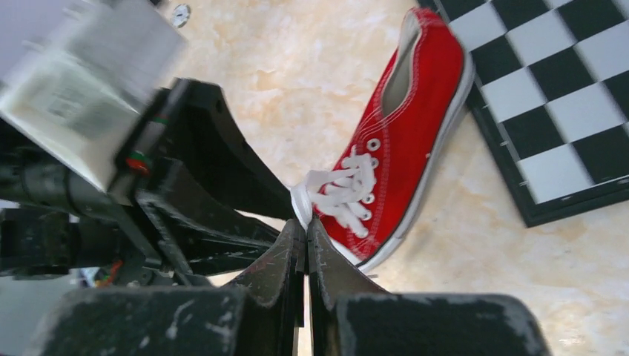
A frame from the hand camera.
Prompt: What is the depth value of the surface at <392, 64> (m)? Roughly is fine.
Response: about 0.26 m

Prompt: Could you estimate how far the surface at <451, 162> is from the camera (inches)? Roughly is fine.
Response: about 12 in

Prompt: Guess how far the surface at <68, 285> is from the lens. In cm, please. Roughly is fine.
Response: about 52 cm

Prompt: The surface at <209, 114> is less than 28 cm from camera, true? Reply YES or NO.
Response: YES

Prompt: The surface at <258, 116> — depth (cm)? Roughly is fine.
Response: about 41 cm

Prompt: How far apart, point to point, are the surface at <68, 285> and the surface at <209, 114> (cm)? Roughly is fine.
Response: about 54 cm

